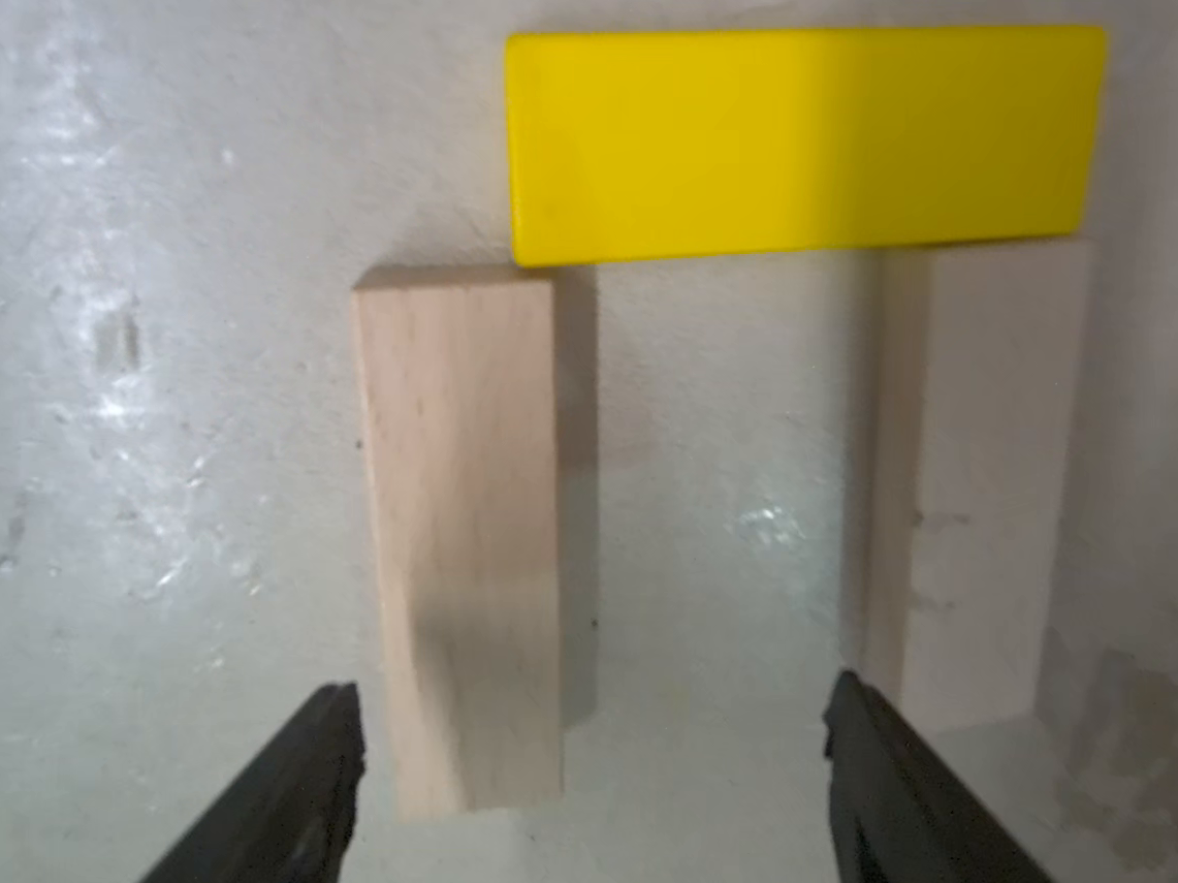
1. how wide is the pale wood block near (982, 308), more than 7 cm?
No
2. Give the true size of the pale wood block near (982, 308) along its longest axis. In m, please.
~0.088 m
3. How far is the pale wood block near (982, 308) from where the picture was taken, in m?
~0.114 m
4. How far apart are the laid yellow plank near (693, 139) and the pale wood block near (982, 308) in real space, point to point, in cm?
~5.6 cm
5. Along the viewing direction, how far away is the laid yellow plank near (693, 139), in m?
~0.100 m
